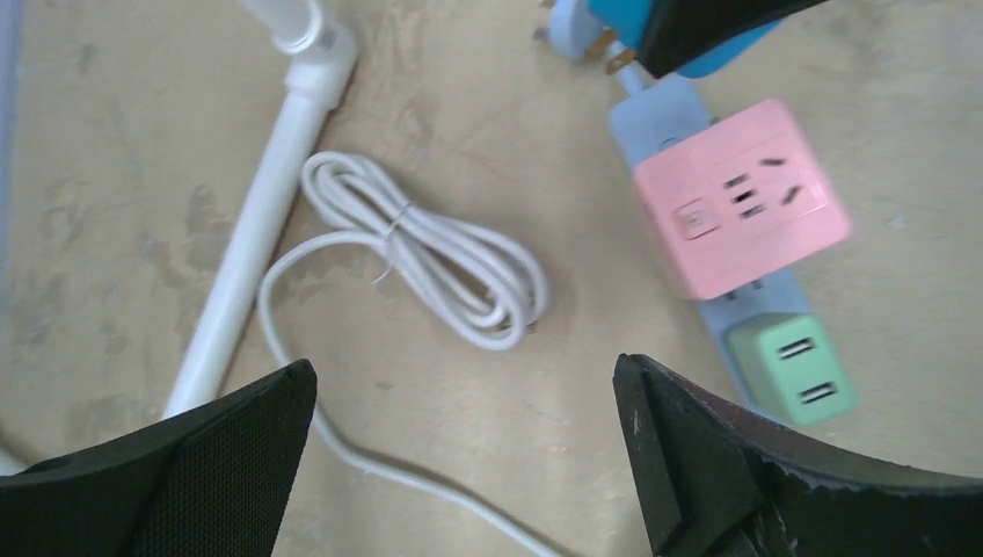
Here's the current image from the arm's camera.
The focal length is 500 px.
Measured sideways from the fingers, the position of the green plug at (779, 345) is 12 cm to the right.
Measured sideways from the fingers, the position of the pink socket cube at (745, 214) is 10 cm to the right.
